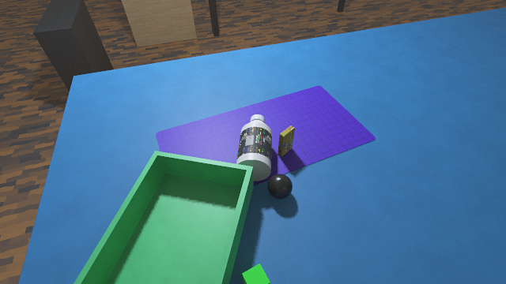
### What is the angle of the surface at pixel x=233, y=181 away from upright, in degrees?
0

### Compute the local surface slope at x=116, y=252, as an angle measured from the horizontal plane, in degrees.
90

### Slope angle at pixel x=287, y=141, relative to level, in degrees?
90

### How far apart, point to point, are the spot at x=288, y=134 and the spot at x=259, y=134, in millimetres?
56

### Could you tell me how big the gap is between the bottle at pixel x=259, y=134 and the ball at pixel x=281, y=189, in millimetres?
7

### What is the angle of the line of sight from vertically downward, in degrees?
43

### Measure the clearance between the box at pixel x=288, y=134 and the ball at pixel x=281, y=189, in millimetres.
62

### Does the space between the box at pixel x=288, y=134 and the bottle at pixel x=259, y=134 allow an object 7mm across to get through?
Yes.

